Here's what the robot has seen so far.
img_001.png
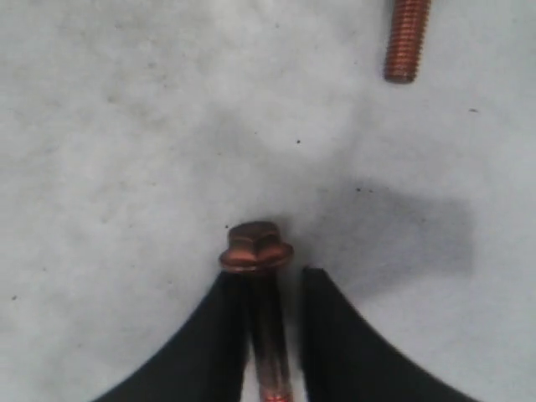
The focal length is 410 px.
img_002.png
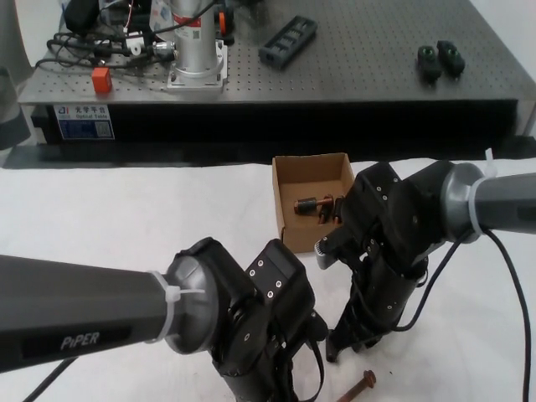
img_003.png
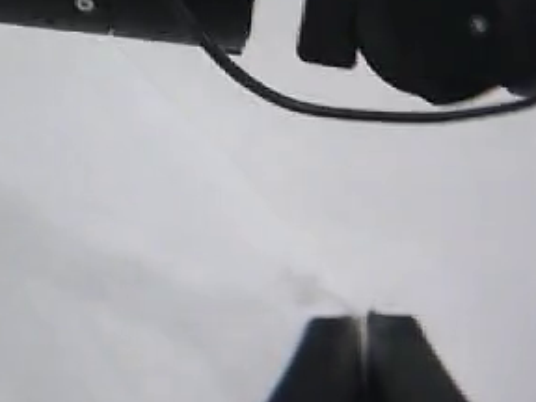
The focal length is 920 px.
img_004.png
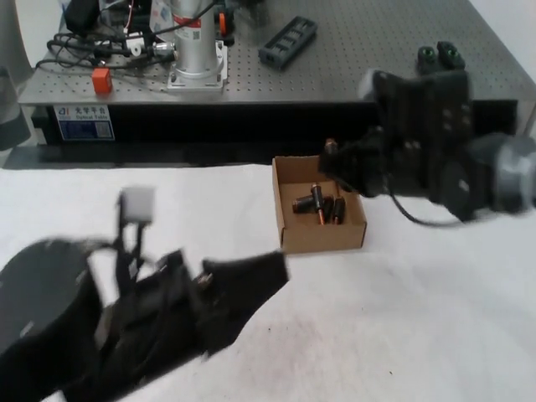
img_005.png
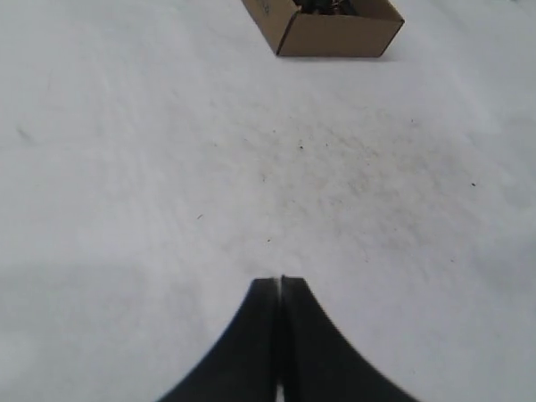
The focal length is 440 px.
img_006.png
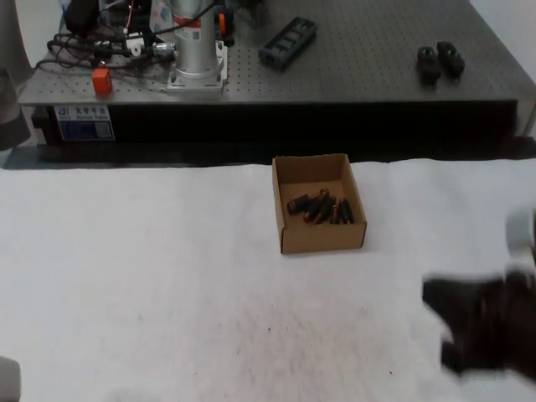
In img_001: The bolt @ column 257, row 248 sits 10.9 centimetres from the camera.
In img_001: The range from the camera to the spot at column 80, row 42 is 11.3 centimetres.
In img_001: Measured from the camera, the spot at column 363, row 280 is 12.9 centimetres away.
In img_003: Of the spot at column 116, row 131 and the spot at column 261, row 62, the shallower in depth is the spot at column 116, row 131.
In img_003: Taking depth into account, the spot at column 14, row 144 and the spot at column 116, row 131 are 10.1 centimetres apart.
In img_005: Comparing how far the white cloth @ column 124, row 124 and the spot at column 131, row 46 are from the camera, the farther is the spot at column 131, row 46.
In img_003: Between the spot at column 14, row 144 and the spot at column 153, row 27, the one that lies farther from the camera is the spot at column 14, row 144.
